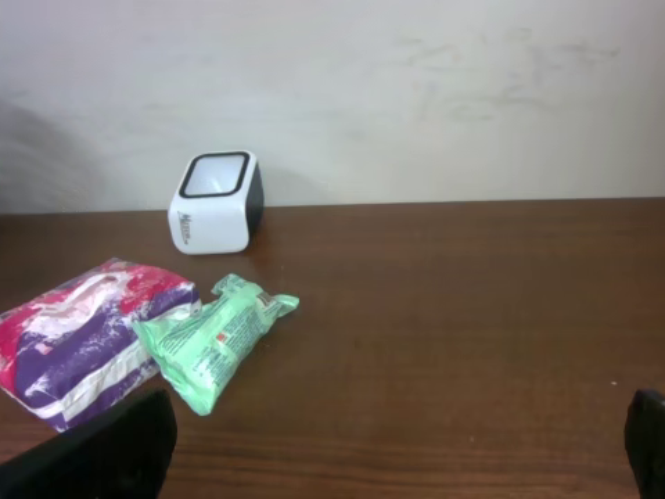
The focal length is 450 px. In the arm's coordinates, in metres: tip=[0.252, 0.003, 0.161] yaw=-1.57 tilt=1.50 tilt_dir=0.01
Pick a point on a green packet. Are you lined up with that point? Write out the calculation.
Green packet: at (212, 340)
Going straight down, the gripper lands: below the image
Offset right in the image ≈ -0.141 m
Offset up in the image ≈ 0.184 m
Image right, in the arm's axes = (cos(yaw), sin(yaw)) = (cos(-1.57), sin(-1.57)) = (0.001, -1.000)
Image up, in the arm's axes = (-sin(yaw), cos(yaw)) = (1.000, 0.001)
Move = offset right × image right + offset up × image up = -0.141 × (0.001, -1.000) + 0.184 × (1.000, 0.001) = (0.184, 0.141) m
Goal = tip + move = (0.252, 0.003) + (0.184, 0.141) = (0.436, 0.144) m
Distance to move = √(0.184² + 0.141²) = 0.232 m
Lined up (within 0.02 m)? 0.232 ≥ 0.02, so no
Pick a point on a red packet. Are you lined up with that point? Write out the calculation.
Red packet: at (74, 333)
Going straight down, the gripper lands: below the image
Offset right in the image ≈ -0.237 m
Offset up in the image ≈ 0.180 m
Image right, in the arm's axes = (cos(yaw), sin(yaw)) = (cos(-1.57), sin(-1.57)) = (0.001, -1.000)
Image up, in the arm's axes = (-sin(yaw), cos(yaw)) = (1.000, 0.001)
Move = offset right × image right + offset up × image up = -0.237 × (0.001, -1.000) + 0.180 × (1.000, 0.001) = (0.180, 0.237) m
Goal = tip + move = (0.252, 0.003) + (0.180, 0.237) = (0.432, 0.240) m
Distance to move = √(0.180² + 0.237²) = 0.298 m
Lined up (within 0.02 m)? 0.298 ≥ 0.02, so no
